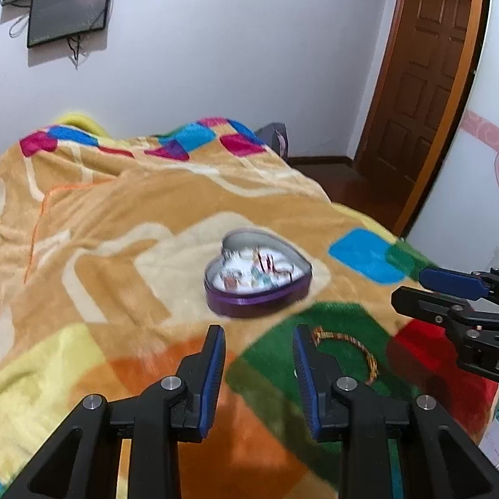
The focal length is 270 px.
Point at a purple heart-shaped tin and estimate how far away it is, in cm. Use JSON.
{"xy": [254, 305], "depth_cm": 23.3}
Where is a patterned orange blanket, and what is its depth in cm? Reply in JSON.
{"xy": [94, 228], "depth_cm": 29.1}
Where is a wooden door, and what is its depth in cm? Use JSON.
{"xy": [420, 81], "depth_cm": 126.7}
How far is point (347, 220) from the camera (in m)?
0.37
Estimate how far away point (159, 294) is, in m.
0.25
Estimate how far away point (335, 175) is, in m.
1.98
